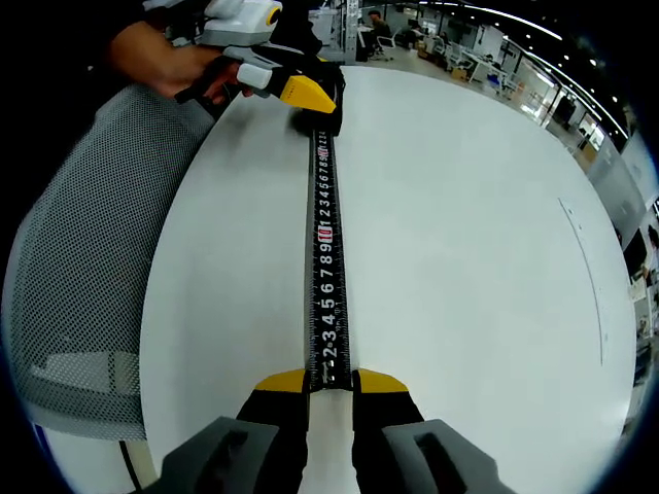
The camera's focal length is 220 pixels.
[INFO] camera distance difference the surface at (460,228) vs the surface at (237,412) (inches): 2.3
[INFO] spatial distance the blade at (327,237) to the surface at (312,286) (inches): 1.6
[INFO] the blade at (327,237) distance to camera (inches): 6.0
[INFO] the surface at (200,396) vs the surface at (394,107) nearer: surface at (200,396)
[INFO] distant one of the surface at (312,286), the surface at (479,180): surface at (479,180)
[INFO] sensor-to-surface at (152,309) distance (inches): 5.5
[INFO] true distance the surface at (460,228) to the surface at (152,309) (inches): 11.2
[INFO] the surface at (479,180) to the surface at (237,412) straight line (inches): 12.7
